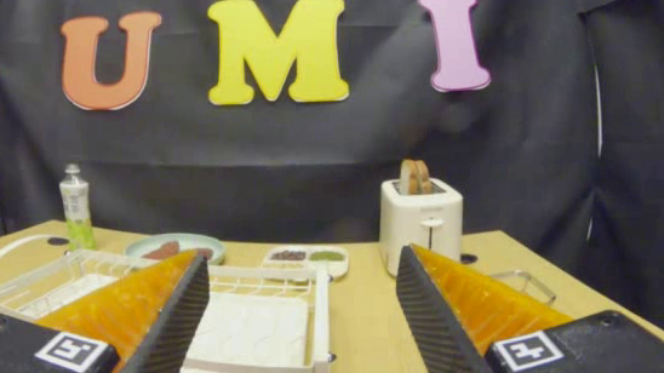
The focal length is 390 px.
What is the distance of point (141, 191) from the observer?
95.6 centimetres

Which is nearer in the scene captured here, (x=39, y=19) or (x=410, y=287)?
(x=410, y=287)

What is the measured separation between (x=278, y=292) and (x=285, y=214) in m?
0.40

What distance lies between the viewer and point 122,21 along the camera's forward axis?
0.86 metres

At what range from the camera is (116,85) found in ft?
2.95

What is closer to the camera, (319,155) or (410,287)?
(410,287)

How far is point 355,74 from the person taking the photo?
3.079ft

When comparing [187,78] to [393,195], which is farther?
[187,78]

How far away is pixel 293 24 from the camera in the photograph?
0.91 m

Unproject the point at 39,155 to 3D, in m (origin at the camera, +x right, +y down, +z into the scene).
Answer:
(-0.839, -0.048, 0.898)

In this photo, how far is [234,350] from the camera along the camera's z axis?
1.344 feet

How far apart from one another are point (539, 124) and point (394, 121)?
1.380 ft

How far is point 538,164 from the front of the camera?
3.204ft

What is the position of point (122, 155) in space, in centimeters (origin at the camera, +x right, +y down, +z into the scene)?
(-55.3, -7.0, 93.6)

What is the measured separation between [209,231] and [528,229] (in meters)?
0.86

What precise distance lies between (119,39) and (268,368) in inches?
39.27

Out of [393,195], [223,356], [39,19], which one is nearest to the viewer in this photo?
[223,356]

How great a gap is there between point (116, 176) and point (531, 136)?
3.710 feet

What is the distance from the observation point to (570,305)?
45.3 cm

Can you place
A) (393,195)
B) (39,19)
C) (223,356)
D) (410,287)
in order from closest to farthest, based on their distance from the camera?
(410,287) < (223,356) < (393,195) < (39,19)

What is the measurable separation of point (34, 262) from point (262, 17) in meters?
0.87

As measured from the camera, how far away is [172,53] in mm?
898

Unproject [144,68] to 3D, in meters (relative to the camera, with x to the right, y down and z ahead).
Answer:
(-0.495, -0.337, 0.898)
